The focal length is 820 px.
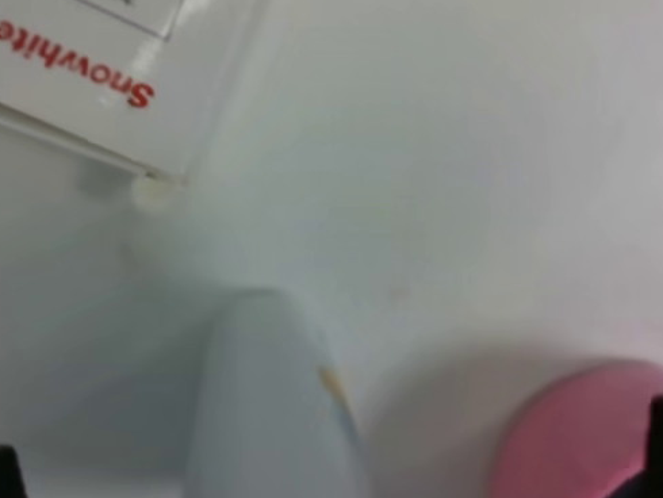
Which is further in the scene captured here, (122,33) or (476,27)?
(476,27)

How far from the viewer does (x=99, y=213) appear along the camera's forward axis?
0.22 metres

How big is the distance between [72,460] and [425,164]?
130 mm

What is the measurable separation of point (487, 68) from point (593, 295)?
0.07 metres

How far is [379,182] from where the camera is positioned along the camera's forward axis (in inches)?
8.97

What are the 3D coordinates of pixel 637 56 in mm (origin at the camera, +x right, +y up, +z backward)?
(84, 53, -229)

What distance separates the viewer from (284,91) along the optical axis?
221 millimetres

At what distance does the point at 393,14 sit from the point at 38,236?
0.11 metres

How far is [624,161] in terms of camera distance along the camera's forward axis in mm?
233

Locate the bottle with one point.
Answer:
[271,456]

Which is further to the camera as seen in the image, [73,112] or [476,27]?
[476,27]

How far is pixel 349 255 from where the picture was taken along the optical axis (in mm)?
231

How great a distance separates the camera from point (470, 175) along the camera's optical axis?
0.23 meters

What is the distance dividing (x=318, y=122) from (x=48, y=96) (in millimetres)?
71

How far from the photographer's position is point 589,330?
0.792 ft

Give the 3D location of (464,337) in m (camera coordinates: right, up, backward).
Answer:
(0.038, -0.026, -0.238)

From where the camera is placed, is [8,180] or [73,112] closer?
[73,112]

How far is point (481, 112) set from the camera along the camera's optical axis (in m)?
0.23
